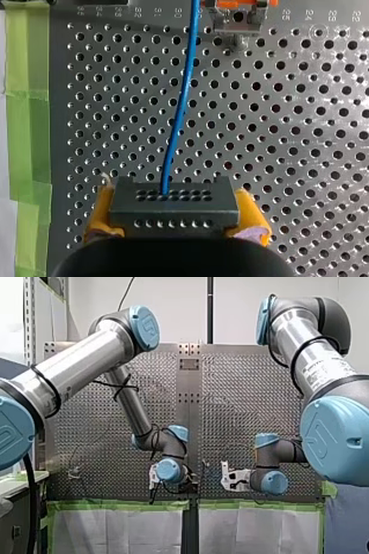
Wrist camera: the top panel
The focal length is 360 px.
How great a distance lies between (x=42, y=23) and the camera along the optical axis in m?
0.368

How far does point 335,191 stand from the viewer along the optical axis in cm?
35.0

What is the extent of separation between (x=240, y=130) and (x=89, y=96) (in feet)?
0.522

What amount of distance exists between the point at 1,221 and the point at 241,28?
0.351 meters

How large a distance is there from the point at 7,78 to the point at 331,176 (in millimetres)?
349

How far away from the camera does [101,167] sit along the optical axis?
38.0cm

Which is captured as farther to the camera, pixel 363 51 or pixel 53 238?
pixel 53 238

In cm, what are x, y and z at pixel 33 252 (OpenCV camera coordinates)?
(-17.6, 13.3, 40.8)

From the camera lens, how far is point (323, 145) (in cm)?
34.6

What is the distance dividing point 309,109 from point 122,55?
0.619 ft

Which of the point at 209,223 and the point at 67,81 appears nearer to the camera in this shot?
the point at 209,223

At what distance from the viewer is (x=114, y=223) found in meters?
0.116

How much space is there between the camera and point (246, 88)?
348mm

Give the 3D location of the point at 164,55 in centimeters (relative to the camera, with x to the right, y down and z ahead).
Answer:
(-2.0, -8.2, 35.4)

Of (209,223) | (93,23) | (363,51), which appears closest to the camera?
(209,223)

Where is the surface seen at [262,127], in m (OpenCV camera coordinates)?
(0.076, -0.010, 0.351)

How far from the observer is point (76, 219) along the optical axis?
0.394 m

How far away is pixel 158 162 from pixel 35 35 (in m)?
0.185

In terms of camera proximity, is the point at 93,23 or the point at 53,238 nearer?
the point at 93,23

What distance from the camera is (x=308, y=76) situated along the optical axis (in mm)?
339

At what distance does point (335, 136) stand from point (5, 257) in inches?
15.36

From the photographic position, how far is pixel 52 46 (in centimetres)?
37.0

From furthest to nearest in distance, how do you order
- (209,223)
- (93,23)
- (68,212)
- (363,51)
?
(68,212) > (93,23) > (363,51) > (209,223)
